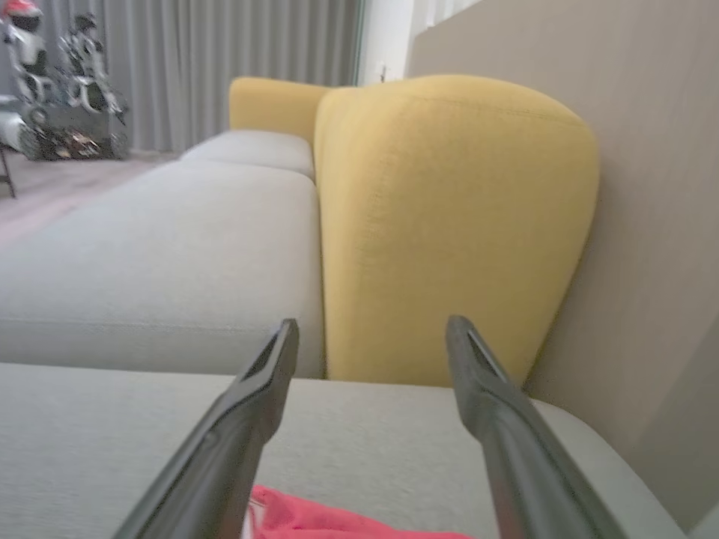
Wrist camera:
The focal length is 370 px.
1. checking depth order, pixel [326, 412] or pixel [592, 216] nearer the camera?
pixel [326, 412]
2. Next, the distance between pixel [91, 152] and pixel [160, 222]. Use centimeters. Number only.
271.8
3. What's the camera depth reading for pixel [91, 152] in centimeters? Number only.
280.5
4. Tell me which of pixel [160, 222] and pixel [293, 53] is more distant from the lens.
pixel [293, 53]
5. What depth does the camera see pixel [376, 370] at in centimeters? Number only.
50.1
6. what depth is pixel [274, 512] at
Use centimeters. Number only.
19.6
